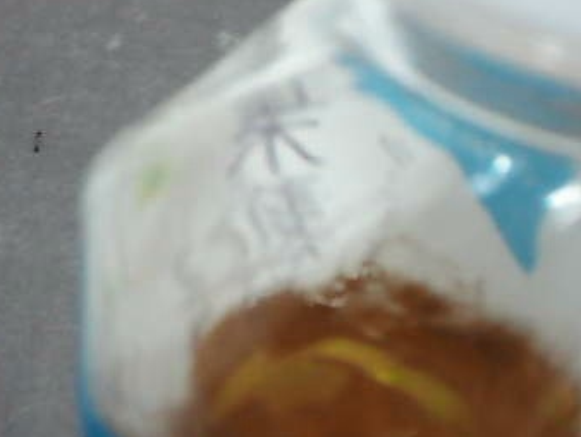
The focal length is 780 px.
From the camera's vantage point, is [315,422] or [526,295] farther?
[526,295]

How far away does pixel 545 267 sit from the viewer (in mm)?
250

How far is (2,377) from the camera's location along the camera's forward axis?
0.32m

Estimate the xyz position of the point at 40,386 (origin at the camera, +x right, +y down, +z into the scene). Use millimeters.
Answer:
(-98, 66, 317)

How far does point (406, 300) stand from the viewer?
23.9cm

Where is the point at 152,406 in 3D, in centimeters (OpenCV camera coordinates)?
(-2.8, 3.8, 16.0)

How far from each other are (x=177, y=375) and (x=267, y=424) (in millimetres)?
28

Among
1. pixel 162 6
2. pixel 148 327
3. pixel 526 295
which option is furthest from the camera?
pixel 162 6

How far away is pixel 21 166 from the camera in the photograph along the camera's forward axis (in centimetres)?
39.8

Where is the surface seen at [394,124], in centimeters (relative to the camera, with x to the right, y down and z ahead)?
(3.7, -3.3, 27.2)

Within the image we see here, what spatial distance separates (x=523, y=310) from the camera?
0.24m

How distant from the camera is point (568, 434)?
96mm

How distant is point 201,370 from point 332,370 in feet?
0.11

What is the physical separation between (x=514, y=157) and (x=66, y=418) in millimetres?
196

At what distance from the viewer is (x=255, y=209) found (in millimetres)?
226

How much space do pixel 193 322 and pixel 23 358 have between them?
0.17 m

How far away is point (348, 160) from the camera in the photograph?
252 mm

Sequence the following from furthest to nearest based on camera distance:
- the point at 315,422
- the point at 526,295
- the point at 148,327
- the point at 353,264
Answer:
the point at 526,295 → the point at 353,264 → the point at 148,327 → the point at 315,422

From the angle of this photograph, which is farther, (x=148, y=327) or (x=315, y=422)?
(x=148, y=327)

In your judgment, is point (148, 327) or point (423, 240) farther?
point (423, 240)

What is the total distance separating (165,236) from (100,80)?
241mm

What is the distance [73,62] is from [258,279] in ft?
0.97

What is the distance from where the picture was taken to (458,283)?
26.4 cm
